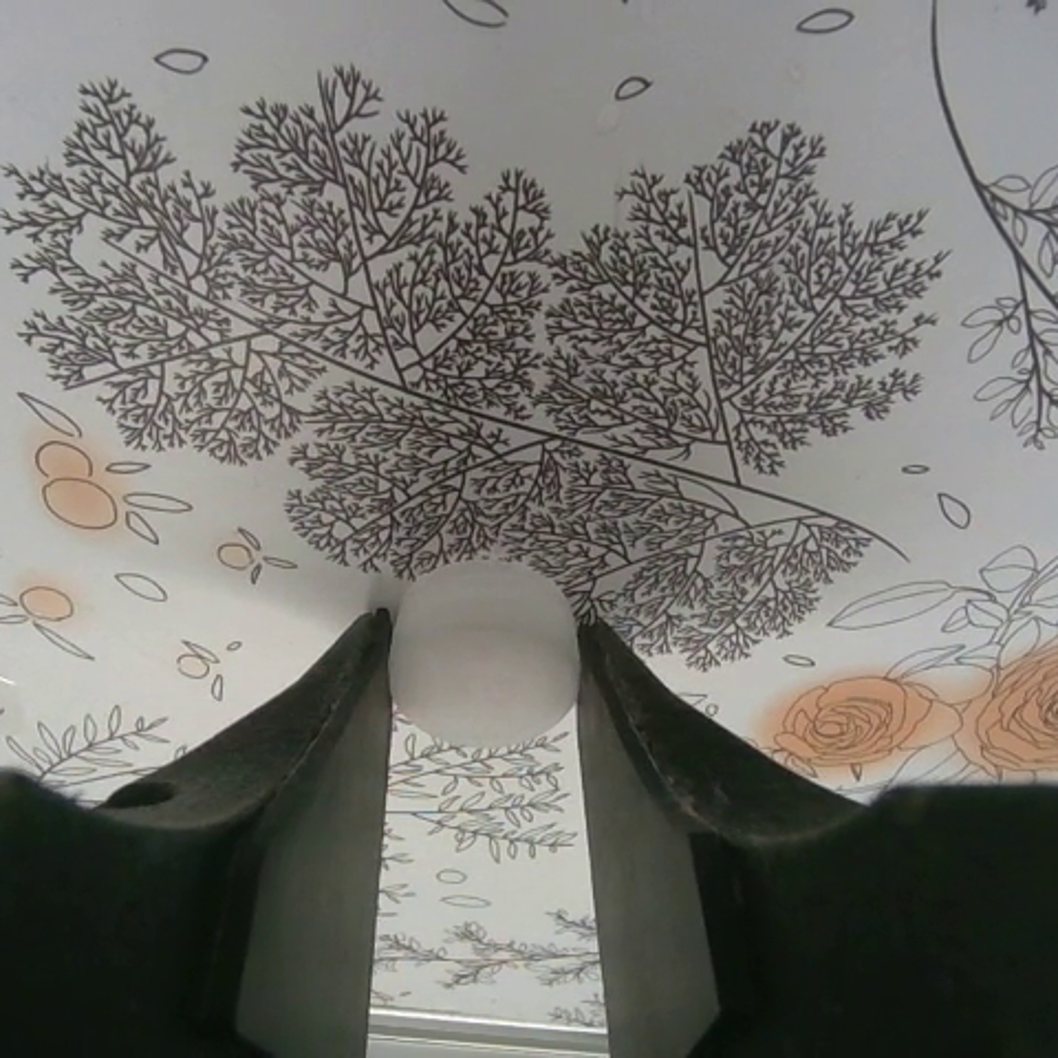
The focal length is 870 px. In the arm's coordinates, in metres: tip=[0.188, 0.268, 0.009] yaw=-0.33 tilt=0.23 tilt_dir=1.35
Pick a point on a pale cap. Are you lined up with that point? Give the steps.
Pale cap: at (481, 640)
Going straight down, the gripper lands at: (487, 636)
Offset right in the picture ≈ -0.001 m
Offset up in the picture ≈ 0.011 m
Picture right, in the arm's axes = (cos(yaw), sin(yaw)) = (cos(-0.33), sin(-0.33)) = (0.946, -0.324)
Picture up, in the arm's axes = (-sin(yaw), cos(yaw)) = (0.324, 0.946)
Move = offset right · picture right + offset up · picture up = -0.001 · (0.946, -0.324) + 0.011 · (0.324, 0.946) = (0.003, 0.011) m
New position = tip + move = (0.188, 0.268) + (0.003, 0.011) = (0.191, 0.279) m
Length of the move = √(0.003² + 0.011²) = 0.011 m
Lined up (within 0.02 m)? 0.011 < 0.02, so yes
